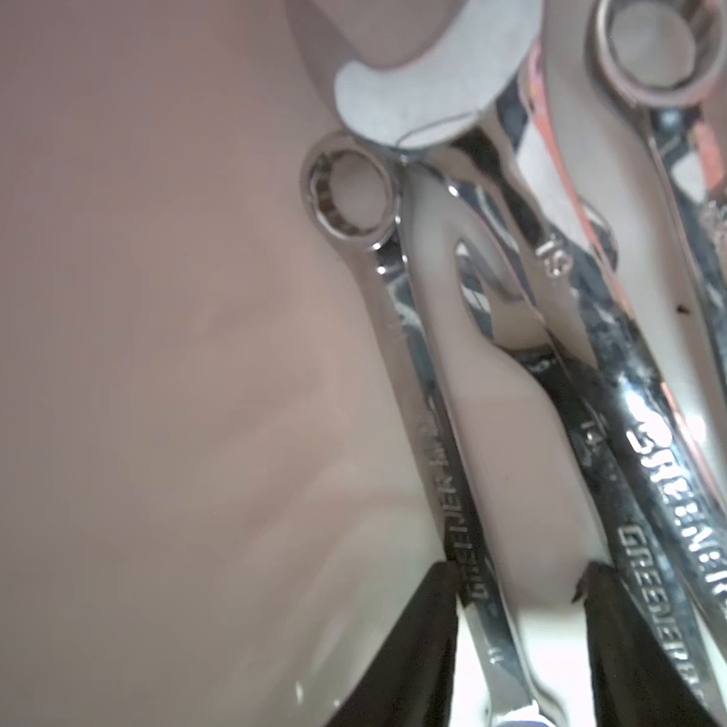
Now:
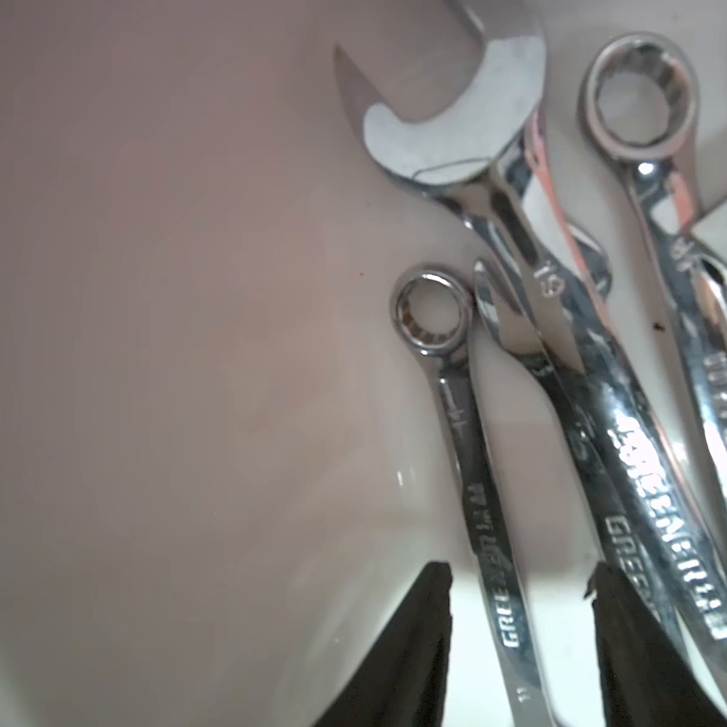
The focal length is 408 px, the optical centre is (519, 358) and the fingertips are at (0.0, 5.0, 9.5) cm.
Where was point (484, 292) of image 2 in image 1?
[470, 279]
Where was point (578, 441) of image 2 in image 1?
[583, 444]
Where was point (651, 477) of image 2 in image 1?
[675, 482]
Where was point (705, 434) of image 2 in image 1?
out of view
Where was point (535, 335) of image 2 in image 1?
[538, 324]
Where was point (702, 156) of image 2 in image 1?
out of view
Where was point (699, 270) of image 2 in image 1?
out of view
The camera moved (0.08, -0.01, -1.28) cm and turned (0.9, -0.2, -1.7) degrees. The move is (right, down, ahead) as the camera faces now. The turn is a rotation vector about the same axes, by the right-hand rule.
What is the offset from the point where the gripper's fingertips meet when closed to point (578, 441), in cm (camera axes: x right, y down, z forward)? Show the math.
Same point in image 1: (583, 444)
Lens distortion: small
Corrected for the turn = (583, 444) rotated by (-0.9, 0.2, 1.7) degrees = (582, 453)
Parallax in y = 453 - 441 = 12 px
Pixels from centre = 453 - 358 = 95 px
Depth = (focal length × move down - pixels from centre × move ahead) / parallax = (408 × (-0.01) - 95 × (-1.28)) / 12 = (-4.08 - (-121.6)) / 12 = 117.52 / 12 = 9.8 cm
Right of the camera = (x - centre x) × depth / focal length = (578 - 519) × 9.8 / 408 = 1.4 cm
Down from the camera = (y - centre y) × depth / focal length = (441 - 358) × 9.8 / 408 = 2.0 cm
From the fingertips = (right, down, depth) - fingertips = (1.4, 2.0, 9.8) - (0.0, 5.0, 9.5) = (1.4, -3.0, 0.3) cm
Would the fingertips close on that exact spot? no
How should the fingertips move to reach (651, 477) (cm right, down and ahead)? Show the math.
Same point in image 1: (675, 482)
Lens distortion: small
Corrected for the turn = (675, 482) rotated by (-0.9, 0.2, 1.7) degrees = (674, 494)
Parallax in x = 674 - 651 = 23 px
Pixels from centre = 674 - 519 = 155 px
Depth = (focal length × move right - pixels from centre × move ahead) / parallax = (408 × 0.08 - 155 × (-1.28)) / 23 = (32.64 - (-198.4)) / 23 = 231.04 / 23 = 10.0 cm
Right of the camera ≈ 3.2 cm
Down from the camera ≈ 2.7 cm
From the fingertips = (right, down, depth) - fingertips = (3.2, 2.7, 10.0) - (0.0, 5.0, 9.5) = (3.2, -2.3, 0.5) cm
Would the fingertips close on that exact spot? no
